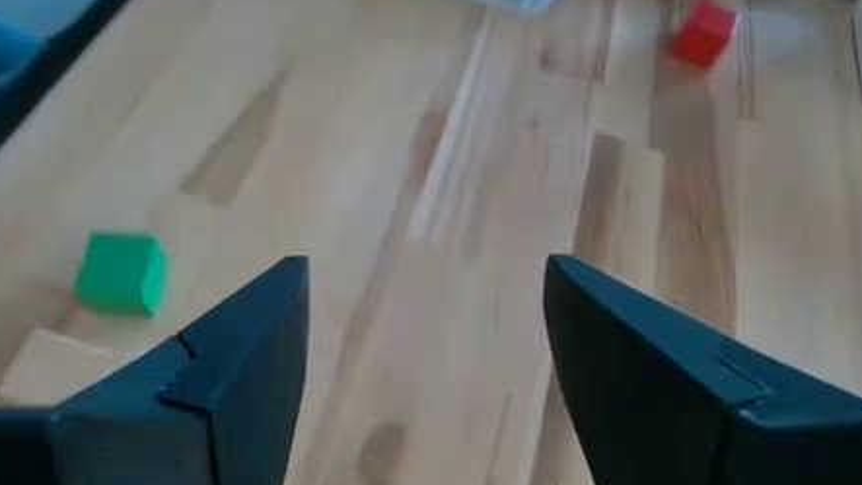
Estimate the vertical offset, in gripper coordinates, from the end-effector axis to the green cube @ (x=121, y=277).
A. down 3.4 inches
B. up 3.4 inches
A.
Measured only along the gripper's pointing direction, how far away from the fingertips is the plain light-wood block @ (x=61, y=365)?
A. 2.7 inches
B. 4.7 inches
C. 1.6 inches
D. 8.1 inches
B.
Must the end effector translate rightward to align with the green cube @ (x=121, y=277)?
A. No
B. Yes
A.
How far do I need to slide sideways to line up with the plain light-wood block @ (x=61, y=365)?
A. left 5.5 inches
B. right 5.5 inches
A.
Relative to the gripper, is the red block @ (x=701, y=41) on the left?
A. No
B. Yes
A.
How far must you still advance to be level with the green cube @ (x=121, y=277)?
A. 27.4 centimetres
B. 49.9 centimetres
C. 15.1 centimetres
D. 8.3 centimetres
C.
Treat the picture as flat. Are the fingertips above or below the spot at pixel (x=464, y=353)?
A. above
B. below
A.
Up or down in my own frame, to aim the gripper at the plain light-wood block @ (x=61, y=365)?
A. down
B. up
A.
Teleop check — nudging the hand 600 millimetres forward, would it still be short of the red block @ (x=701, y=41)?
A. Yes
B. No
B.
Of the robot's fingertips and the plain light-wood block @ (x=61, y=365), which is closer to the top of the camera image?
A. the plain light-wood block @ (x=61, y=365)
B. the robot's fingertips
B.
